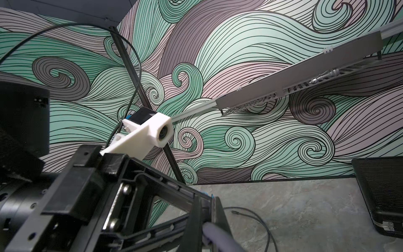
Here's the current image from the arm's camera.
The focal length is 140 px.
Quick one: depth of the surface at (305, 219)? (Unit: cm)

41.5cm

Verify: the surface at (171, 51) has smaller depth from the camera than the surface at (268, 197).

no

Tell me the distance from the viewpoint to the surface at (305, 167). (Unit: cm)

56.5cm

